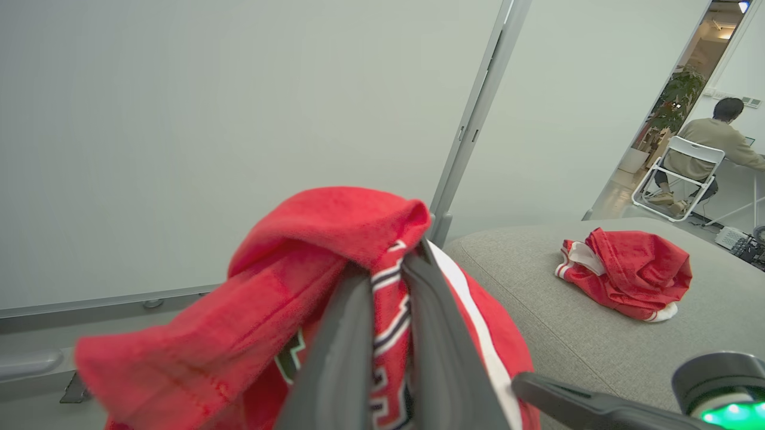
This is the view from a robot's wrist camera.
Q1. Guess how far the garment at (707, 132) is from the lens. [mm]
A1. approx. 2150mm

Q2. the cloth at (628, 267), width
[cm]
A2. approx. 11.7cm

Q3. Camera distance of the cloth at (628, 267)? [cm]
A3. approx. 39.1cm

